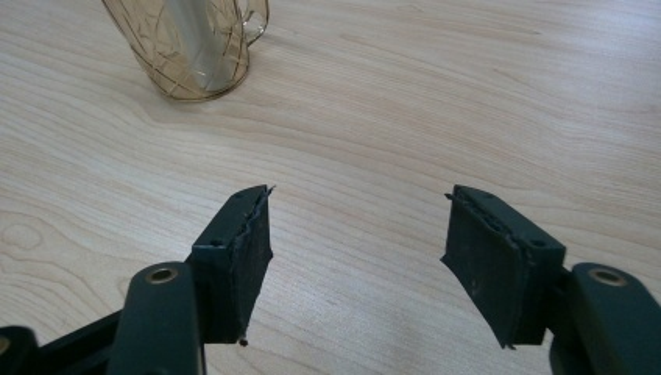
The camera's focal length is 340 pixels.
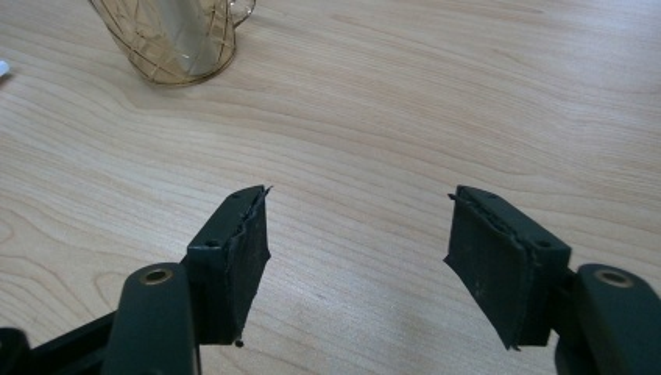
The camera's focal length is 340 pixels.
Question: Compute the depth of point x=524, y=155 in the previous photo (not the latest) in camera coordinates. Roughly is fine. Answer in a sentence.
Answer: I'd say 0.19 metres.

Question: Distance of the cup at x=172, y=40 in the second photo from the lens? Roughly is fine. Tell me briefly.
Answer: 0.19 metres from the camera.

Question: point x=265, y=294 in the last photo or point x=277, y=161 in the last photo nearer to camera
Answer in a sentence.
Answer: Point x=265, y=294 in the last photo is nearer.

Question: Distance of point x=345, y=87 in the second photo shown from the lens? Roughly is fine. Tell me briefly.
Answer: Roughly 0.21 metres.

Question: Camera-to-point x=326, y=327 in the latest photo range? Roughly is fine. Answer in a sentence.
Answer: Point x=326, y=327 in the latest photo sits about 0.13 metres away.

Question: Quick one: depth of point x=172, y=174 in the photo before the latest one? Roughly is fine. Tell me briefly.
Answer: 0.19 metres or so.

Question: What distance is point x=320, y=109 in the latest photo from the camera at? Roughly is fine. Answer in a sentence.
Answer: Its depth is about 0.20 metres.

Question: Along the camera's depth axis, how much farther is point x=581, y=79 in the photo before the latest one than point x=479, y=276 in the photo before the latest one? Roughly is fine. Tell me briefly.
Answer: 0.14 metres farther.

